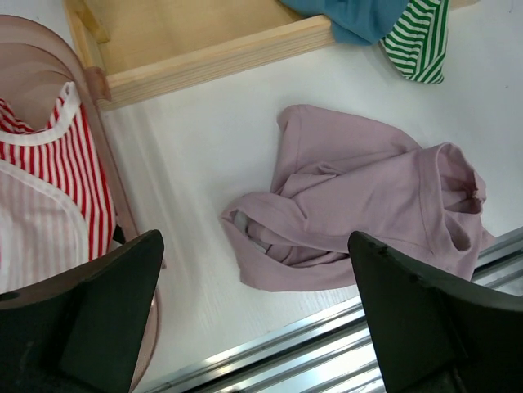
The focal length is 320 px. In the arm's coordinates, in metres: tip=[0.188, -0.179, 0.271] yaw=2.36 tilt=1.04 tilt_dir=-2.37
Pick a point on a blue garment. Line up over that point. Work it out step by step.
Blue garment: pixel (362, 22)
Going straight down, the gripper lands at: (252, 249)
Error right in the picture ~ 0.130 m
Error up in the picture ~ 0.280 m
Picture right, in the arm's axes = (cos(yaw), sin(yaw)) = (cos(2.36), sin(2.36)) = (-0.710, 0.704)
Picture up, in the arm's axes = (-sin(yaw), cos(yaw)) = (-0.704, -0.710)
Move = error right * picture right + error up * picture up = 0.130 * (-0.710, 0.704) + 0.280 * (-0.704, -0.710) = (-0.289, -0.107) m
Goal = tip + move = (0.188, -0.179) + (-0.289, -0.107) = (-0.101, -0.286) m
Length of the move = sqrt((-0.289)**2 + (-0.107)**2) = 0.308 m
Lined up before moving (within 0.02 m)? 0.308 >= 0.02, so no
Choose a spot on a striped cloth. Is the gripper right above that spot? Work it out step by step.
Striped cloth: pixel (414, 45)
Going straight down, the gripper lands at: (252, 249)
Error right in the picture ~ 0.208 m
Error up in the picture ~ 0.269 m
Picture right, in the arm's axes = (cos(yaw), sin(yaw)) = (cos(2.36), sin(2.36)) = (-0.710, 0.704)
Picture up, in the arm's axes = (-sin(yaw), cos(yaw)) = (-0.704, -0.710)
Move = error right * picture right + error up * picture up = 0.208 * (-0.710, 0.704) + 0.269 * (-0.704, -0.710) = (-0.337, -0.045) m
Goal = tip + move = (0.188, -0.179) + (-0.337, -0.045) = (-0.149, -0.224) m
Length of the move = sqrt((-0.337)**2 + (-0.045)**2) = 0.340 m
Lined up (within 0.02 m)? 0.340 >= 0.02, so no
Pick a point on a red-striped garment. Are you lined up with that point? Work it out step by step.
Red-striped garment: pixel (57, 153)
Going straight down, the gripper lands at: (252, 249)
Error right in the picture ~ -0.217 m
Error up in the picture ~ 0.098 m
Picture right, in the arm's axes = (cos(yaw), sin(yaw)) = (cos(2.36), sin(2.36)) = (-0.710, 0.704)
Picture up, in the arm's axes = (-sin(yaw), cos(yaw)) = (-0.704, -0.710)
Move = error right * picture right + error up * picture up = -0.217 * (-0.710, 0.704) + 0.098 * (-0.704, -0.710) = (0.085, -0.222) m
Goal = tip + move = (0.188, -0.179) + (0.085, -0.222) = (0.273, -0.401) m
Length of the move = sqrt(0.085**2 + (-0.222)**2) = 0.238 m
Lined up (within 0.02 m)? 0.238 >= 0.02, so no
